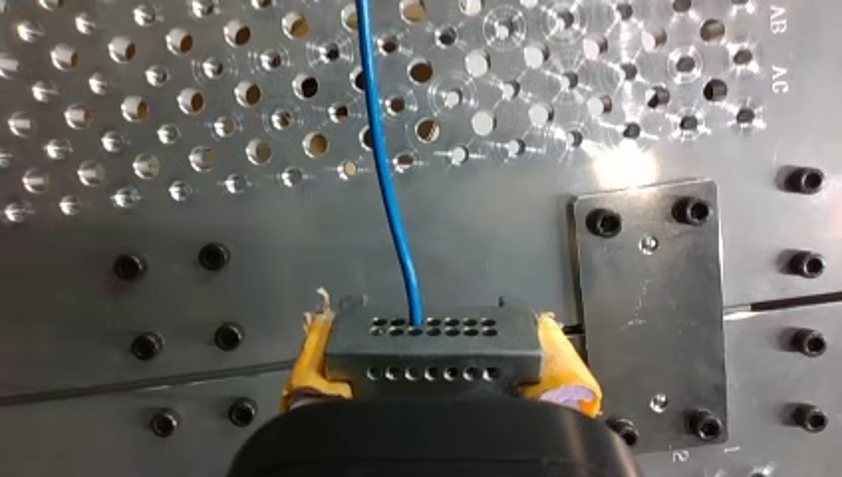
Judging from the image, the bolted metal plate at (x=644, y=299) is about 4 inches long.
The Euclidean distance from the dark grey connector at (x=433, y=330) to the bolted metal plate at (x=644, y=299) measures 5 inches.
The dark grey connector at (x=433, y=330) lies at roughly 5 inches from the camera.
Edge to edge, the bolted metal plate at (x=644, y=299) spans 2 inches.
